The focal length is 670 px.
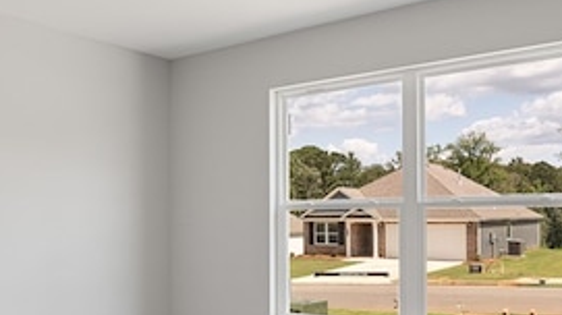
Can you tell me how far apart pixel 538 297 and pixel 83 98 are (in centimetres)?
274

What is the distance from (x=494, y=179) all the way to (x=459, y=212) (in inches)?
9.7

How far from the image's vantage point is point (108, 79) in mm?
4183

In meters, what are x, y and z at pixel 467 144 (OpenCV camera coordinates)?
(0.95, -0.06, 3.56)

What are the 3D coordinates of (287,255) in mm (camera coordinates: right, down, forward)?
(33, 616, 4137)

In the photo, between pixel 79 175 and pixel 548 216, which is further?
pixel 79 175

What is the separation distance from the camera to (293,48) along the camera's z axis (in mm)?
4085

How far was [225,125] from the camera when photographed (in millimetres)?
4333

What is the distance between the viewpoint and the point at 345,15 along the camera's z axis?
150 inches

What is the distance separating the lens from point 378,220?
3824 mm

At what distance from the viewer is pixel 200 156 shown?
4.44 m

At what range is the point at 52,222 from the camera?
3.77 metres

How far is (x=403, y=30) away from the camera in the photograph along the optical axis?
3.68 metres

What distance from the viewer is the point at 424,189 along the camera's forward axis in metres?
3.67

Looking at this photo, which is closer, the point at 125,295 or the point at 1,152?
the point at 1,152

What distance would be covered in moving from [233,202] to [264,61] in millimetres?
899

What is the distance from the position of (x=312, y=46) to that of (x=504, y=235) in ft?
4.97

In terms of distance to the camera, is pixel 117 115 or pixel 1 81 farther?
pixel 117 115

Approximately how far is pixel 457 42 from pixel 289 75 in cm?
103

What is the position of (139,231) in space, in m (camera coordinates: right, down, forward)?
(-0.94, 0.49, 4.34)

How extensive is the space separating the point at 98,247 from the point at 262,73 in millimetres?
1480
